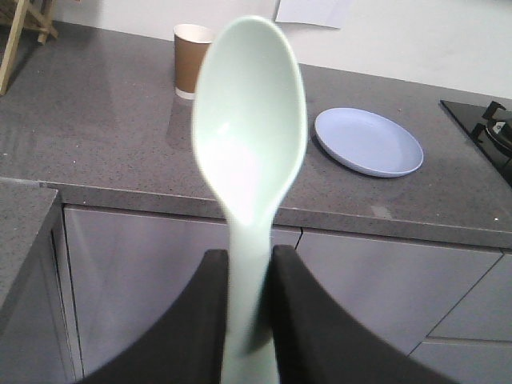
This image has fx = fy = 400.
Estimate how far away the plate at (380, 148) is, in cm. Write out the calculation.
Real span ~ 22.1 cm
Edges: (315, 120), (419, 165)
Apparent span = sqrt((419 - 315)**2 + (165 - 120)**2) = 113 px
Depth = focal length * real span / apparent span = 400 * 22.1 / 113 = 78.2 cm
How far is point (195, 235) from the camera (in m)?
0.680
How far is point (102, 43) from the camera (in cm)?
96.4
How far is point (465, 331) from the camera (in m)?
0.943
